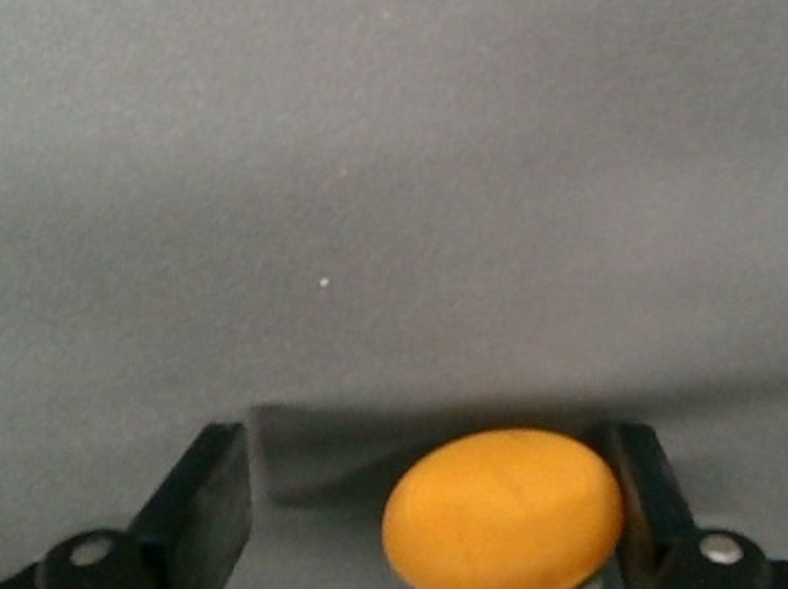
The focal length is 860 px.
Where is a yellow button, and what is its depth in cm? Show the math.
Location: (502, 519)
Edge pixels: (385, 522), (621, 522)
Apparent span = 621 − 385 = 236 px
Actual span ≈ 3.7 cm
Distance from the camera = focal length × actual span ÷ apparent span = 860 × 3.7 ÷ 236 = 13.5 cm
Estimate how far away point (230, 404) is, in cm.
15.6
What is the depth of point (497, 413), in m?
0.153
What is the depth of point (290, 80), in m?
0.142
